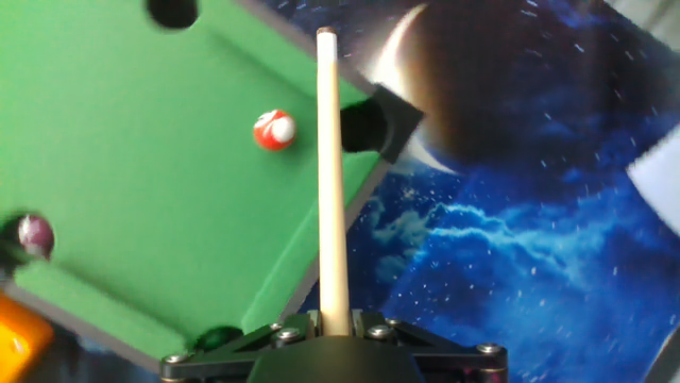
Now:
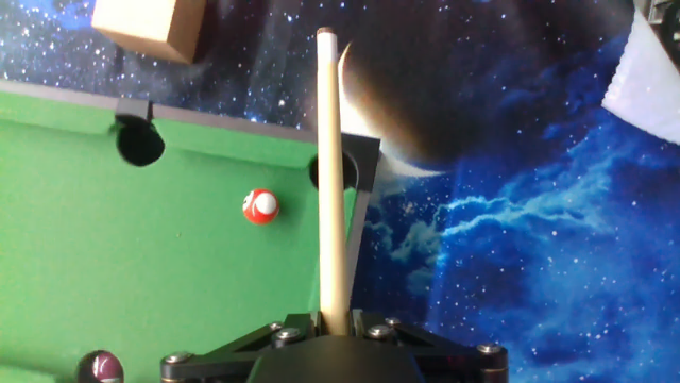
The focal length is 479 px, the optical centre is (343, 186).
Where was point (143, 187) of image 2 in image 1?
[156, 57]
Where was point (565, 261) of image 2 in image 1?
[532, 300]
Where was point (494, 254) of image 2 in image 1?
[470, 269]
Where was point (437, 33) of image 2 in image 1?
[510, 33]
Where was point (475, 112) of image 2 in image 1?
[512, 127]
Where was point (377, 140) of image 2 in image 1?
[420, 113]
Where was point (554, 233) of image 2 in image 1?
[533, 270]
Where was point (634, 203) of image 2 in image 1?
[615, 272]
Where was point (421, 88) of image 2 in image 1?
[471, 81]
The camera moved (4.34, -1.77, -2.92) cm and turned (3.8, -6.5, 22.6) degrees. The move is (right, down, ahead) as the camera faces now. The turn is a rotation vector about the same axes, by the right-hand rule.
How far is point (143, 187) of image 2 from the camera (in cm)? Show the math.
In image 1: (156, 57)
Lens distortion: small
Corrected for the turn = (156, 57) rotated by (-3.8, 6.5, -22.6) degrees = (190, 161)
Parallax in x = 190 - 143 = 47 px
Pixels from centre = 190 - 343 = -153 px
Depth = (focal length · move right - pixels from centre · move ahead) / parallax = (479 · 4.34 - (-153) · (-2.92)) / 47 = (2078.86 - 446.76) / 47 = 1632.1 / 47 = 34.7 cm
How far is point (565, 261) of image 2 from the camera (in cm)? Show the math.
In image 1: (532, 300)
Lens distortion: small
Corrected for the turn = (532, 300) rotated by (-3.8, 6.5, -22.6) degrees = (638, 242)
Parallax in x = 638 - 565 = 73 px
Pixels from centre = 638 - 343 = 295 px
Depth = (focal length · move right - pixels from centre · move ahead) / parallax = (479 · 4.34 - 295 · (-2.92)) / 73 = (2078.86 - (-861.4)) / 73 = 2940.26 / 73 = 40.3 cm
